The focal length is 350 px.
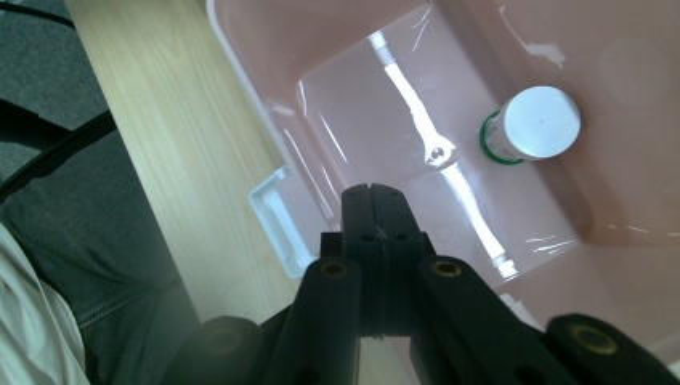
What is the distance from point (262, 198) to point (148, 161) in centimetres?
17.0

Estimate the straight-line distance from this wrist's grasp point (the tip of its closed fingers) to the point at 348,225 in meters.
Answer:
0.026

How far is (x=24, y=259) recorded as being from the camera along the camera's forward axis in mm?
338

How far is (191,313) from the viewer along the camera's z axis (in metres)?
0.377

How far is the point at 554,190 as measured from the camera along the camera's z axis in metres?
0.244

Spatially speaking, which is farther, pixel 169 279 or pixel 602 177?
pixel 169 279

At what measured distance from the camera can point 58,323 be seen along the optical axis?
12.98 inches

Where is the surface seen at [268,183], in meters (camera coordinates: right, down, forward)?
(-0.032, -0.004, 0.160)

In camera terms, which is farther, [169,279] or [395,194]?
[169,279]

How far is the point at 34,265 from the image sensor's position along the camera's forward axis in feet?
1.140

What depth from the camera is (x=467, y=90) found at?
25.0 centimetres

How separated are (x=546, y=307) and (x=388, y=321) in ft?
0.678

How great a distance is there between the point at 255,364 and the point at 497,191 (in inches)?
9.22

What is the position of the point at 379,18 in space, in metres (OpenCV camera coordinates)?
(0.029, -0.124, 0.248)

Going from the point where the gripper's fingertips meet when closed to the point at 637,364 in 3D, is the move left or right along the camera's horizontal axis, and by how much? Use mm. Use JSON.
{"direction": "right", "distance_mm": 35}

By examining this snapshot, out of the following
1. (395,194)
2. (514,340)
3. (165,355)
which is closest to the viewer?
(514,340)

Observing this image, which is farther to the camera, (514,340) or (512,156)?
(512,156)

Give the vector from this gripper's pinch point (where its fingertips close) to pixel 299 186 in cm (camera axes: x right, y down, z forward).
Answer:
(-2.4, -0.9, 2.3)

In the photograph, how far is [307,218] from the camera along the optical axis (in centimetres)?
13.7

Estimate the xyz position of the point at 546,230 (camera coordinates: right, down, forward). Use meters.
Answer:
(0.146, 0.027, 0.245)

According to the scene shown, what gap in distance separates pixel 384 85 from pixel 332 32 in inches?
2.05

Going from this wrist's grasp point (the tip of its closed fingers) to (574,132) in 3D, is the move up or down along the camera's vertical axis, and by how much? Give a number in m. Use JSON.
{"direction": "up", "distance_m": 0.039}

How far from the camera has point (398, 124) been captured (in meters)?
0.256

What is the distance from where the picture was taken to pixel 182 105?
0.918 ft

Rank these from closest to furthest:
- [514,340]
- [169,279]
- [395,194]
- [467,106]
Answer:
[514,340] < [395,194] < [467,106] < [169,279]

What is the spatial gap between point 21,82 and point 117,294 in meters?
1.064

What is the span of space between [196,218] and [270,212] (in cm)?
13.9
